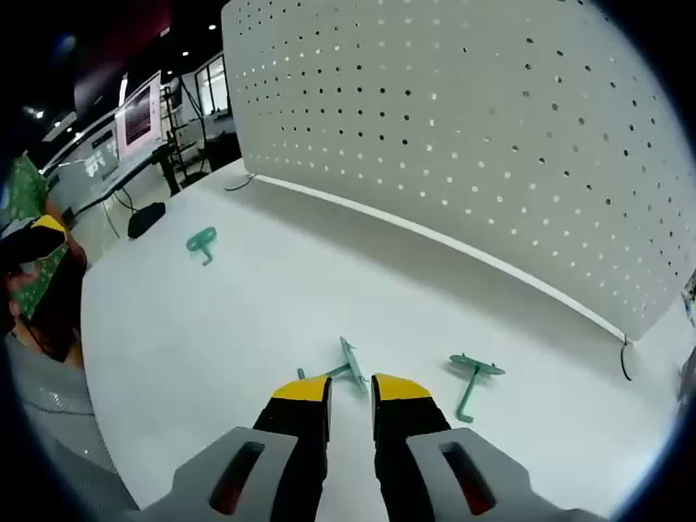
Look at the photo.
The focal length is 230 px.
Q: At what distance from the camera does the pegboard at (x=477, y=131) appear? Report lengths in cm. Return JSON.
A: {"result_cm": 15}
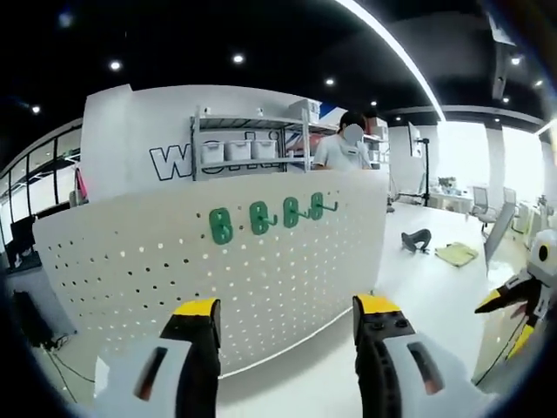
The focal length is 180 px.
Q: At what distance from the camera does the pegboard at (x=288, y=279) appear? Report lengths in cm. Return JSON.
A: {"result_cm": 29}
